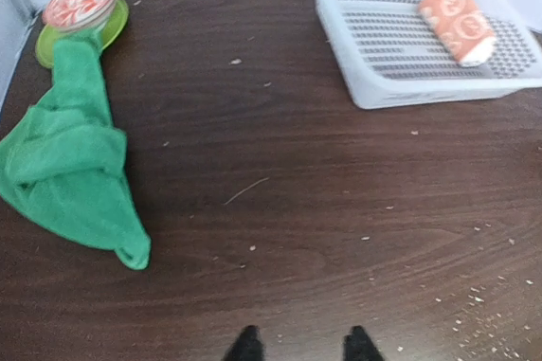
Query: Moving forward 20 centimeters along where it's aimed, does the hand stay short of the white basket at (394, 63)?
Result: Yes
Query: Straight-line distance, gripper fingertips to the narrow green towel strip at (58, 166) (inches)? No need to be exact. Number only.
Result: 12
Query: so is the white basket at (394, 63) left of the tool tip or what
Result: No
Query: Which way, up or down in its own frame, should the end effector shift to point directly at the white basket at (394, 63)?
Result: up
